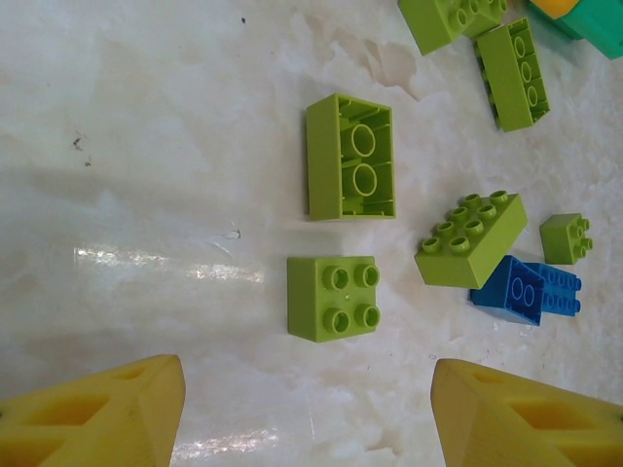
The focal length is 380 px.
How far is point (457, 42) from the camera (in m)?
0.236
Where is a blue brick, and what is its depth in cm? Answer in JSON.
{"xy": [526, 289], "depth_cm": 24.0}
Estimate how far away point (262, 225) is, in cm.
15.1
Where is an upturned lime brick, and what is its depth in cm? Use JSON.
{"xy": [352, 158], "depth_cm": 15.8}
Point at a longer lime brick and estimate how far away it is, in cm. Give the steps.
Position in the image: (471, 239)
Opposite edges: (446, 221), (501, 259)
Span in the image = sqrt((501 - 446)^2 + (259 - 221)^2) = 67 px
Physical span: about 3.4 cm
Depth = focal length * physical span / span in the image = 380 * 3.4 / 67 = 19.3 cm
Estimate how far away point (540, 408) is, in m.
0.071
